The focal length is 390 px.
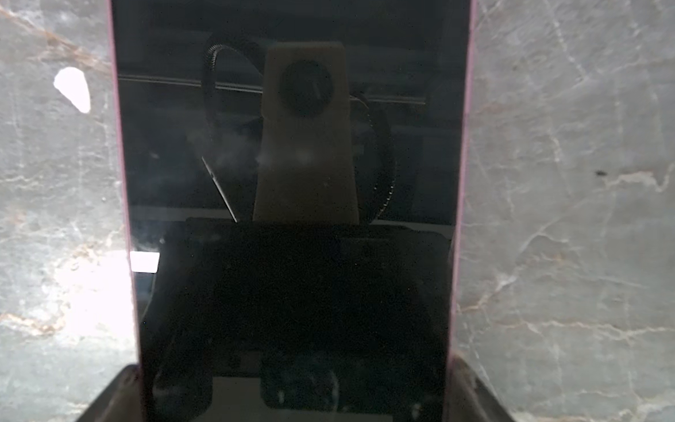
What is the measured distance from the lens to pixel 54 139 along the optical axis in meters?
0.101

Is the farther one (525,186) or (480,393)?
(525,186)

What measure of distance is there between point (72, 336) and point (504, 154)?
0.135 m

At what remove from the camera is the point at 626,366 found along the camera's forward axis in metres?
0.127

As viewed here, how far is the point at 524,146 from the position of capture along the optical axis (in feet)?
0.363

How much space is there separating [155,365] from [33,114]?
75mm

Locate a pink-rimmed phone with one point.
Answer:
(289, 74)

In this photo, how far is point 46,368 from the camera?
11.6 cm

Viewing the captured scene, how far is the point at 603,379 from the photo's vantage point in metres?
0.127

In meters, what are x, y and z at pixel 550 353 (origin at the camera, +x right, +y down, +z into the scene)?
(0.059, 0.037, 0.125)

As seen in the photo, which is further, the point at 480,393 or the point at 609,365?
the point at 609,365

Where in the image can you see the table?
(620,134)

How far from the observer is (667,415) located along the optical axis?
0.131 m

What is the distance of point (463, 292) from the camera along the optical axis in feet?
0.390

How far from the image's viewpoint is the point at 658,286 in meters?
0.122

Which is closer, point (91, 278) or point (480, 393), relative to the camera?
point (480, 393)

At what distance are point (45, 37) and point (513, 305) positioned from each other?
5.88 inches

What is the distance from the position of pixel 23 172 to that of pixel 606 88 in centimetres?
16.3

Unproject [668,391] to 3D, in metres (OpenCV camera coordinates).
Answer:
(0.093, 0.047, 0.129)
